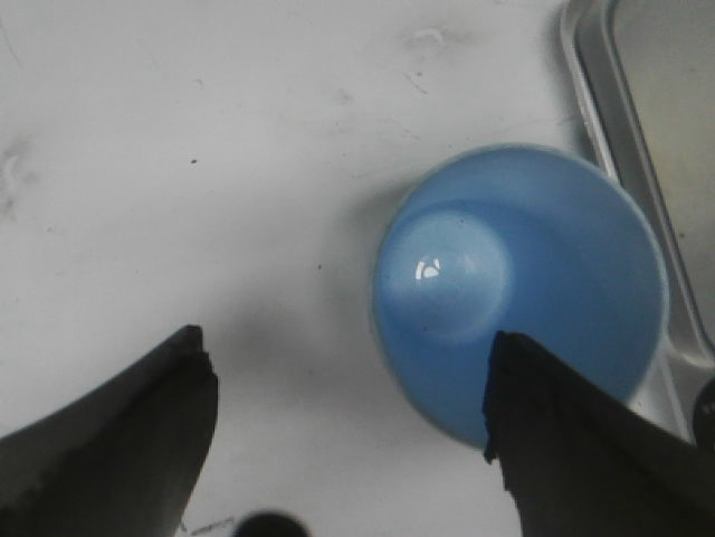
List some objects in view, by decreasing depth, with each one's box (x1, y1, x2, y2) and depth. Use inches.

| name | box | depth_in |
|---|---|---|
| metal tray | [561, 0, 715, 440] | 7.5 |
| blue plastic cup | [373, 145, 668, 446] | 7.4 |

